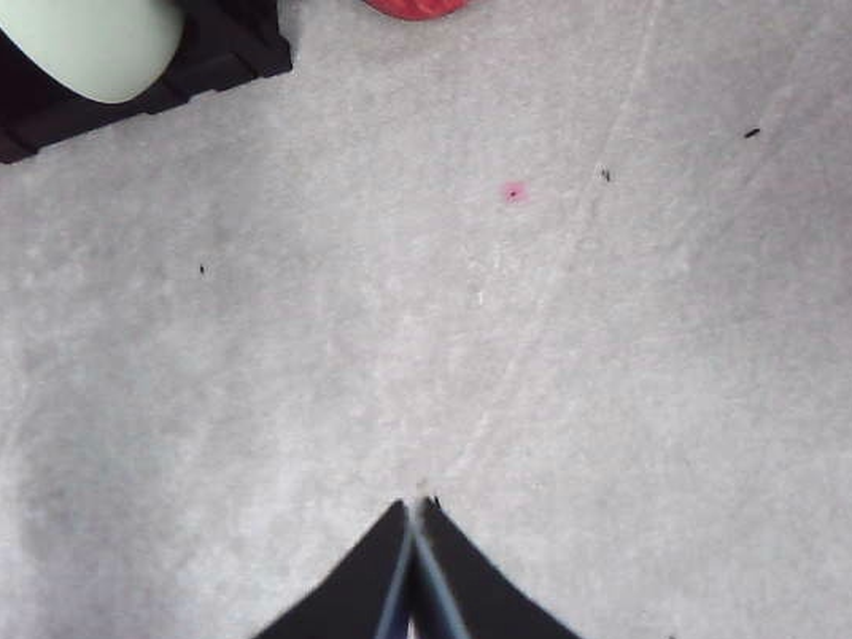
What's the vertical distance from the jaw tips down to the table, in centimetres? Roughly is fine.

16 cm

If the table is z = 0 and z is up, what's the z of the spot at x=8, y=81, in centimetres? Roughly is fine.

2 cm

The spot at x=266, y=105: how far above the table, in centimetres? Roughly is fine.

0 cm

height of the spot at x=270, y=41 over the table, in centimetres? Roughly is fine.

2 cm

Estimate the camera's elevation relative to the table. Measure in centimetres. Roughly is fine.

29 cm

